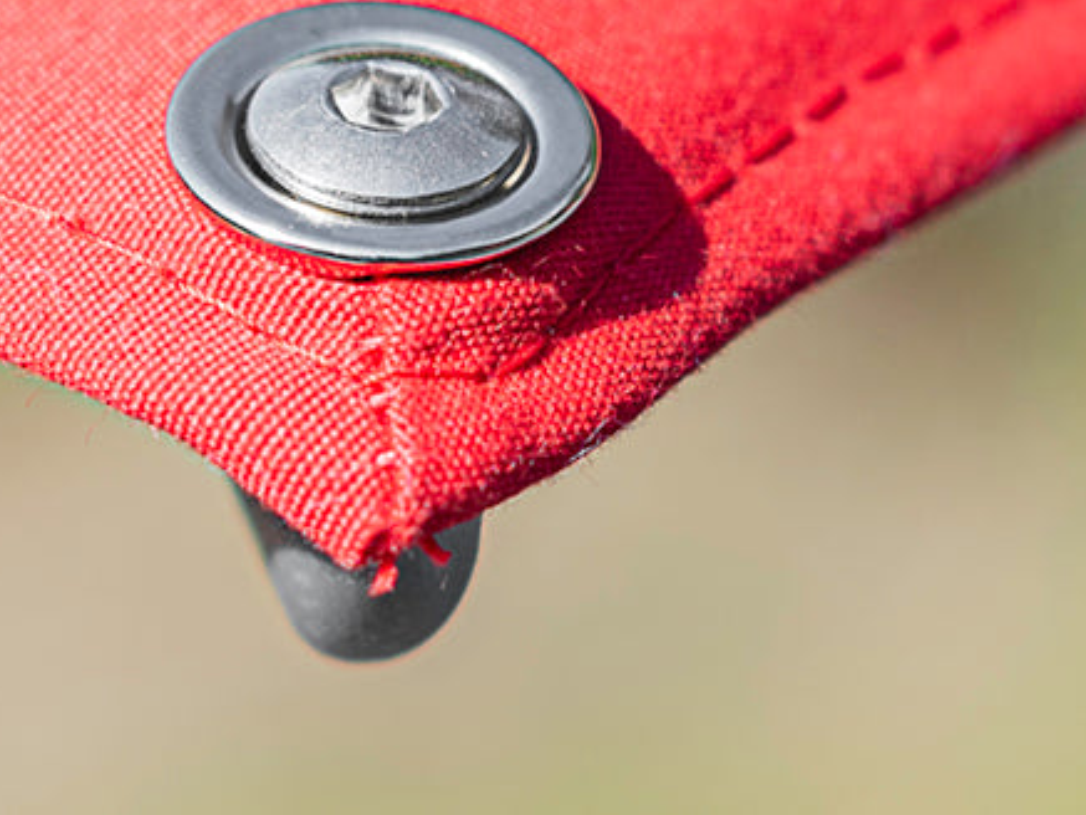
the metal grommet range from camera	14 cm
the black plastic tip camera range	14 cm
the metal washer ring range from camera	14 cm
farther target (point column 903, row 28, point column 490, row 269)	point column 903, row 28
point column 473, row 177 range from camera	14 cm
range the black plastic tip @ column 346, row 592 to the metal washer ring @ column 378, row 237	2 cm
